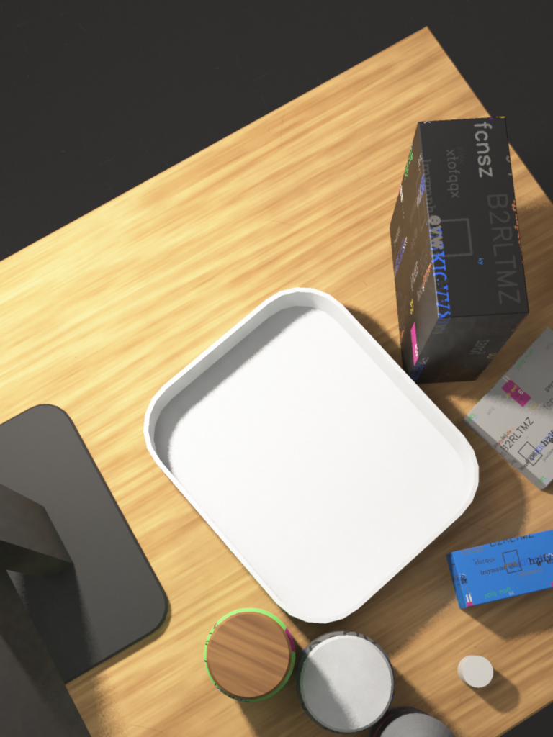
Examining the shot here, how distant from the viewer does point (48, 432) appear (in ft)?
3.07

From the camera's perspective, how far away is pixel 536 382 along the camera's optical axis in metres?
0.93

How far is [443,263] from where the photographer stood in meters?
0.76

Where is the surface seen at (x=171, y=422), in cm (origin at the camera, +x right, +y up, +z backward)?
(-9.2, -4.7, -94.5)

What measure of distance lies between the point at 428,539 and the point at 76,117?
4.544 feet

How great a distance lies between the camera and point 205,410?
0.95 m

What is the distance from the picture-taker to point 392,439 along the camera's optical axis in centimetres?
94.1

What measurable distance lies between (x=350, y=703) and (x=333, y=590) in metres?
0.13

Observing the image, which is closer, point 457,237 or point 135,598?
point 457,237

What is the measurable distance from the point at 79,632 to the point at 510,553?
35.9cm

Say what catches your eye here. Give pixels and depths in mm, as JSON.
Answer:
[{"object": "box", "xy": [456, 250], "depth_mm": 761}, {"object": "cylinder", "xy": [475, 671], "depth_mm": 875}]

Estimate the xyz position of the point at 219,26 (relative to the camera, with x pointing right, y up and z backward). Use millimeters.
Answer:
(-109, 648, -2066)

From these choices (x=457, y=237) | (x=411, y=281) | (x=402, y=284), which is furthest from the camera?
(x=402, y=284)

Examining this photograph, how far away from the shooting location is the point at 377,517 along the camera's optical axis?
926mm

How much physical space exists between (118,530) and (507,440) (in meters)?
0.34

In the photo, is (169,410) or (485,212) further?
(169,410)

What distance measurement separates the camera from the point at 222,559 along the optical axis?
0.92 m

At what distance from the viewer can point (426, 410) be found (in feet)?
3.04
